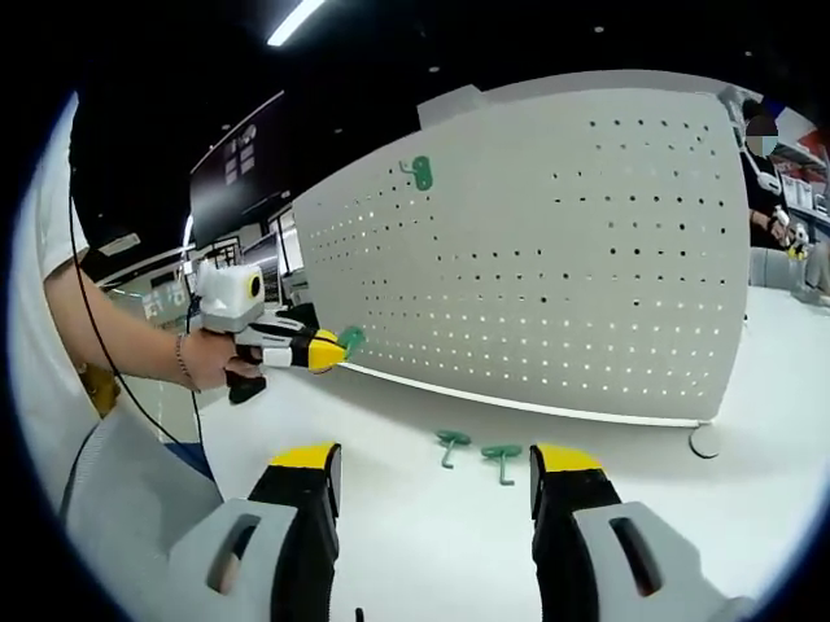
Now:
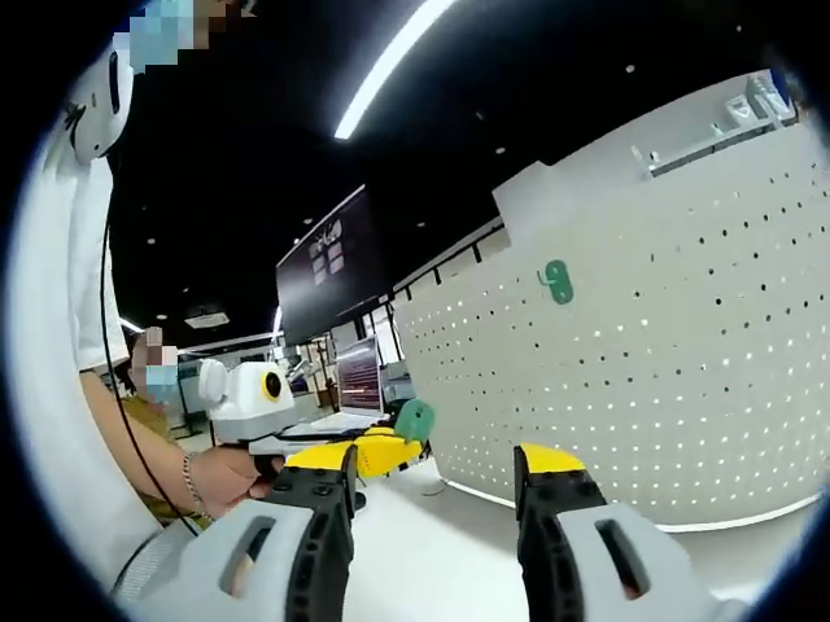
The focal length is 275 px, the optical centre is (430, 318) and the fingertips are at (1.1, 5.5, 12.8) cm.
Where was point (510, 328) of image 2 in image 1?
[382, 212]
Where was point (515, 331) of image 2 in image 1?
[386, 213]
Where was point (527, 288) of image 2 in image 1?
[397, 177]
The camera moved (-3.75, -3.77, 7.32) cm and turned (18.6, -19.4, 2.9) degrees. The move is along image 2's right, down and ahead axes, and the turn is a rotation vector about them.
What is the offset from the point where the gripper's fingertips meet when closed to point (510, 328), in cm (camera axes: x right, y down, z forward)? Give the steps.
In image 1: (382, 212)
Lens distortion: too large to triangulate
Depth ≈ 32.1 cm
Right of the camera ≈ 9.6 cm
Down from the camera ≈ 1.2 cm
From the fingertips = (right, down, depth) − fingertips = (9.6, 1.2, 32.1) − (1.1, 5.5, 12.8) = (8.5, -4.3, 19.3) cm
Is that point where the fingertips would close? no
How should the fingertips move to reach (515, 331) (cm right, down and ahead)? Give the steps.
In image 1: (386, 213)
Lens distortion: too large to triangulate
Depth ≈ 31.6 cm
Right of the camera ≈ 10.1 cm
Down from the camera ≈ 1.5 cm
From the fingertips = (right, down, depth) − fingertips = (10.1, 1.5, 31.6) − (1.1, 5.5, 12.8) = (9.0, -4.0, 18.8) cm
Is that point where the fingertips would close? no
